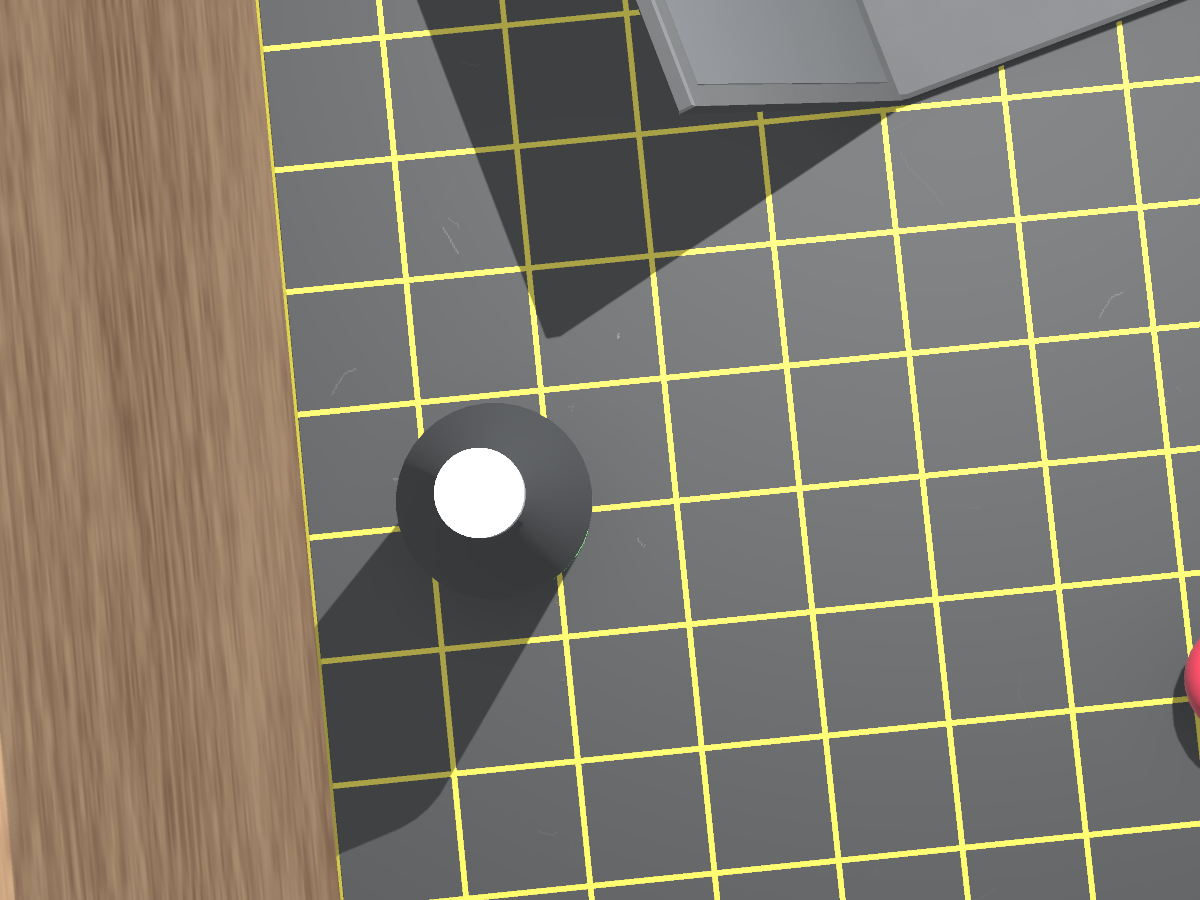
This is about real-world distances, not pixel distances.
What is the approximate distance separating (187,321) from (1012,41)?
101.8 cm

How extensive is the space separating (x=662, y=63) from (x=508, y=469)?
0.204m

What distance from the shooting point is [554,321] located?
1.015m

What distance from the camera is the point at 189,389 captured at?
6.095 ft

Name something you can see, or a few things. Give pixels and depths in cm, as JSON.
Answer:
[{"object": "bottle", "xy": [494, 501], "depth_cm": 71.0}]

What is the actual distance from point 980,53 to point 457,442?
367 mm

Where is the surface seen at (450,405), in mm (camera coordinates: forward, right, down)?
(1013, -71, -21)

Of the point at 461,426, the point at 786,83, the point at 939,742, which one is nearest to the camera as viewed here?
the point at 461,426

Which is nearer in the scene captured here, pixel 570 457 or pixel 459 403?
pixel 570 457

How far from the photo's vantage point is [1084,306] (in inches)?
40.04

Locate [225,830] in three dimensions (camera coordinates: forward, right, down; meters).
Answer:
(1.840, -0.322, 0.328)

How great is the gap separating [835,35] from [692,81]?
0.160 m

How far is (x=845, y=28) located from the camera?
980 mm

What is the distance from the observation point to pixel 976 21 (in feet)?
3.317

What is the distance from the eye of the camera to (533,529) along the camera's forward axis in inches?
30.82

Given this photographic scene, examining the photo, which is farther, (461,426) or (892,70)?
(892,70)

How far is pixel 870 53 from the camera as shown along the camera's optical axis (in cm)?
99.5

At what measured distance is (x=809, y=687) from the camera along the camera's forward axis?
1008 mm
